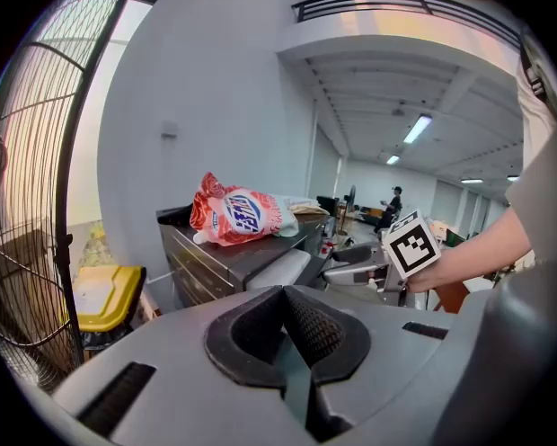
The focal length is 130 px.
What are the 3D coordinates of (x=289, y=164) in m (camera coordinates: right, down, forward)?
(0.146, -0.764, 1.672)

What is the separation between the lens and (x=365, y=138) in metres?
3.16

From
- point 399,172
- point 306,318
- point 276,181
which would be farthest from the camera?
point 399,172

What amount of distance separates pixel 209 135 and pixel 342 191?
5.27 meters

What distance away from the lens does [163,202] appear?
0.64m

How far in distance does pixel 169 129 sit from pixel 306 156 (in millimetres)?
1923

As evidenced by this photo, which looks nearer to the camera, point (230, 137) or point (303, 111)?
point (230, 137)

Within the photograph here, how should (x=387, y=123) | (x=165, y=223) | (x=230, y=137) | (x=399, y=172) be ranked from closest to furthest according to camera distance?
(x=165, y=223), (x=230, y=137), (x=387, y=123), (x=399, y=172)

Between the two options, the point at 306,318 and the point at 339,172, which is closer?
the point at 306,318

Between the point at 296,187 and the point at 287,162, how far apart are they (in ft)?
1.51

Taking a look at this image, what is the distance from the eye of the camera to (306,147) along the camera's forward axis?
1961mm

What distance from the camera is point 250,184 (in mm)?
1191

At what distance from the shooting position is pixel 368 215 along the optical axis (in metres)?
4.56

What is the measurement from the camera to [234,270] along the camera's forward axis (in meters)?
0.20

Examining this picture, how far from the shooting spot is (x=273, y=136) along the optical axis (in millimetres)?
1262

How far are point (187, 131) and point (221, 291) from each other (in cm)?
88.8

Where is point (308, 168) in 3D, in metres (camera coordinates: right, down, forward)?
(0.508, -0.918, 2.170)

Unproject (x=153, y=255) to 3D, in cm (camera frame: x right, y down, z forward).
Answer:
(-74.8, 20.1, 63.4)

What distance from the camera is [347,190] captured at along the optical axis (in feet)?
16.26

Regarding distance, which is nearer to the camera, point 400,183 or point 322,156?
point 322,156

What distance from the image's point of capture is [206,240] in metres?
0.25

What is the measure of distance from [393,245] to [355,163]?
616.3cm

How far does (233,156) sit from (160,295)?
1.10 metres
